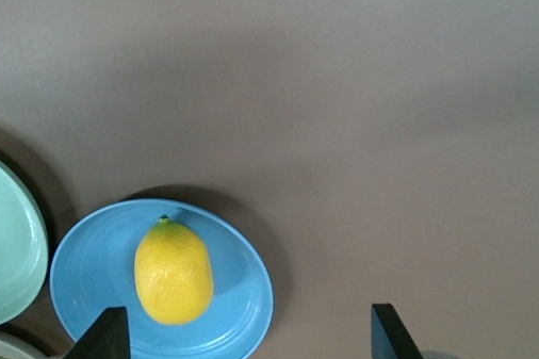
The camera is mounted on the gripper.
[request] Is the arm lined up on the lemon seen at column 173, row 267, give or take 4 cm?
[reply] no
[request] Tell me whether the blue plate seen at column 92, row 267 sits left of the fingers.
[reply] yes
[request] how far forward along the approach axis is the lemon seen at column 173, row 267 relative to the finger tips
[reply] About 15.1 cm.
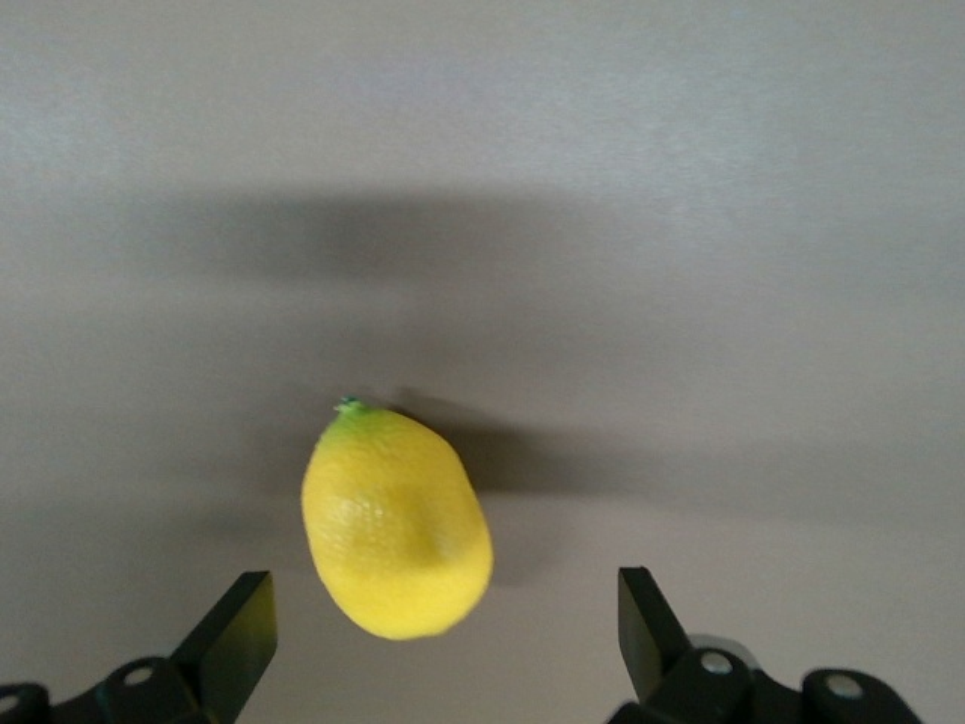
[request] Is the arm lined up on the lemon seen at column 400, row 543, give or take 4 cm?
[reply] yes
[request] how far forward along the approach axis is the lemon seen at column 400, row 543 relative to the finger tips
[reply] About 2.9 cm.
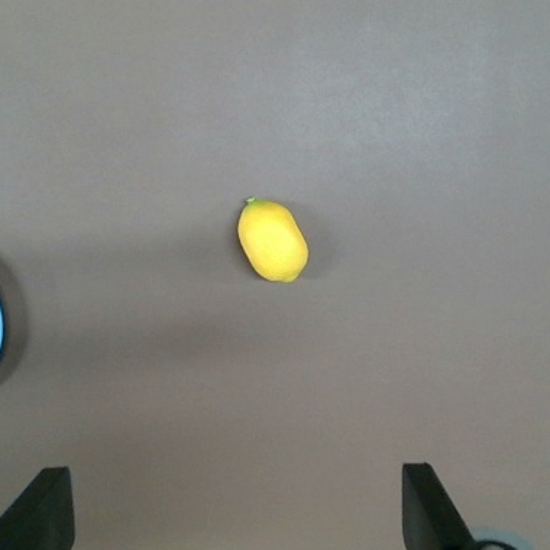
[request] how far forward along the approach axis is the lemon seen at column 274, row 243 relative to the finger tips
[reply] About 39.2 cm.
